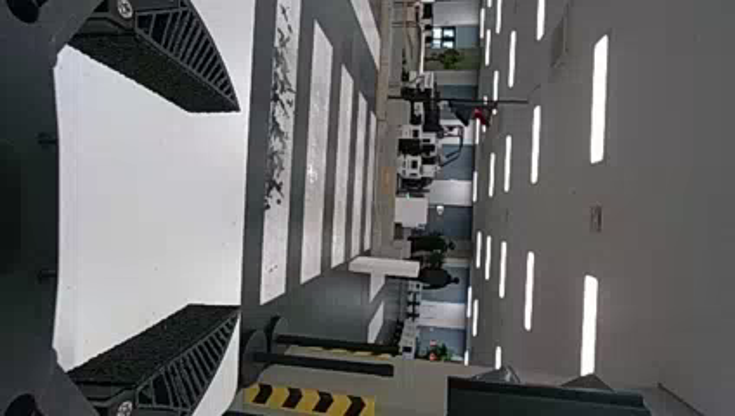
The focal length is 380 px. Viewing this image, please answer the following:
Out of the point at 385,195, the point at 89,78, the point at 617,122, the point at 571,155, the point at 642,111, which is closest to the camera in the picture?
the point at 89,78

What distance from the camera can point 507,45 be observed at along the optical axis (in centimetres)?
896.6

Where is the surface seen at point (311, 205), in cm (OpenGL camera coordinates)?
(-54.8, 0.8, -332.4)

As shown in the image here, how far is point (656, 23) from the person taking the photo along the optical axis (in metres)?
2.903

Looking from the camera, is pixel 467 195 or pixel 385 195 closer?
pixel 385 195

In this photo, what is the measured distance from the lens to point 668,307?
100.66 inches

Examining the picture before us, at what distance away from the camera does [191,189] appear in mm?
526

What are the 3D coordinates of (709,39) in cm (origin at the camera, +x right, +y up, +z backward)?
(209.2, 104.2, -232.9)

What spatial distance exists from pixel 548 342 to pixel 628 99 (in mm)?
3260

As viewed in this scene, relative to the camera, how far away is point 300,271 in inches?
123.41

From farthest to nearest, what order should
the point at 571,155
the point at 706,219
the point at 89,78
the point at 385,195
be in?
1. the point at 385,195
2. the point at 571,155
3. the point at 706,219
4. the point at 89,78

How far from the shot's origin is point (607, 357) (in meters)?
3.348

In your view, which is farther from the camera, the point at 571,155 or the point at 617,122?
the point at 571,155

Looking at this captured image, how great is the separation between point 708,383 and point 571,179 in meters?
2.763

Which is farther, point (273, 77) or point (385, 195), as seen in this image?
point (385, 195)

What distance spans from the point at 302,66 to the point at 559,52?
3.925 meters

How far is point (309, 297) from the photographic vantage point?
3.404m

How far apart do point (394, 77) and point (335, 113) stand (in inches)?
158.02

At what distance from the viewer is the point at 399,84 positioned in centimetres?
684.0

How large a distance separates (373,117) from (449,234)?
751.1 centimetres

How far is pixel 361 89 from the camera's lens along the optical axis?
17.074 feet

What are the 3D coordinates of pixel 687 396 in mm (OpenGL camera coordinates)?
(1950, -1180, -2324)

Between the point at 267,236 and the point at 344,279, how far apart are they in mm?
2348
